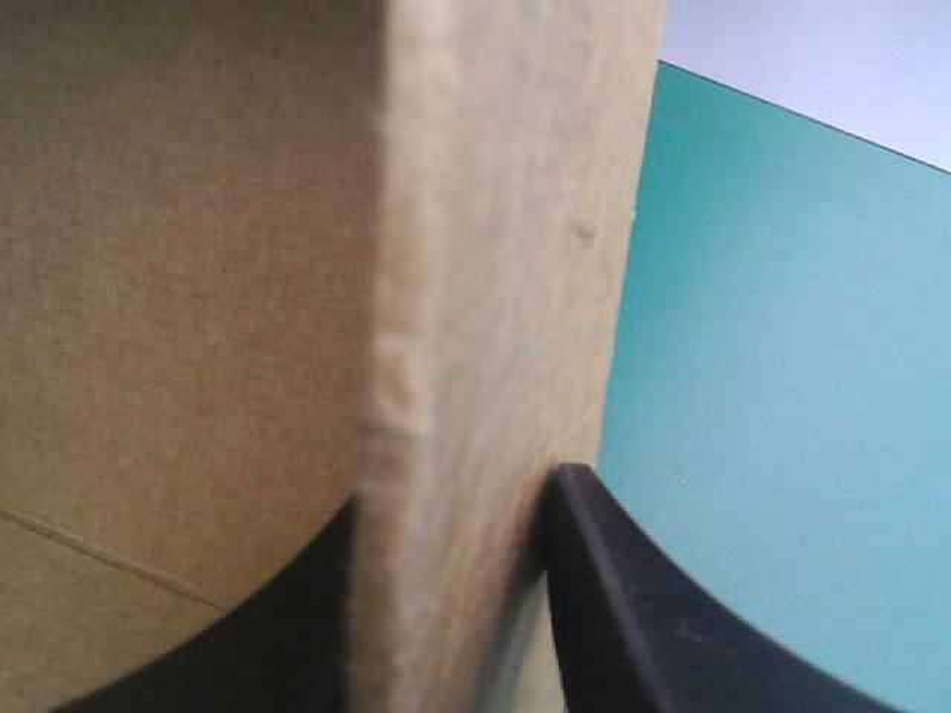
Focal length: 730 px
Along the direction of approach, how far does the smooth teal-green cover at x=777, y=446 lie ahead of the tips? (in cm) 25.6 cm.
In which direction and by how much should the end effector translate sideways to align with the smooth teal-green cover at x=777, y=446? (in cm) Right: 16.6 cm.
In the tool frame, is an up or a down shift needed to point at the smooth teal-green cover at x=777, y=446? Down.
